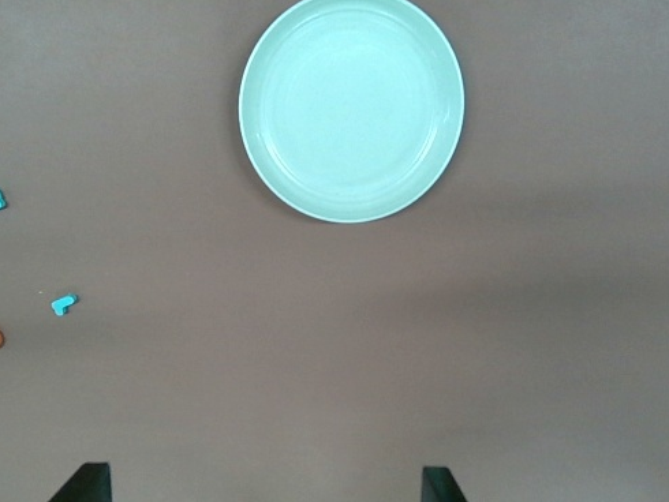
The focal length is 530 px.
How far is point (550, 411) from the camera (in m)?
0.596
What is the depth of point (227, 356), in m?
0.575
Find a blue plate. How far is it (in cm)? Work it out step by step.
Location: (352, 86)
Edge pixels: (239, 105), (463, 105)
Apparent size = 463 - 239 = 224 px
Real size ~ 19.7 cm
Depth = focal length * real size / apparent size = 530 * 19.7 / 224 = 46.6 cm
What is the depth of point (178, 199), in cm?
51.6
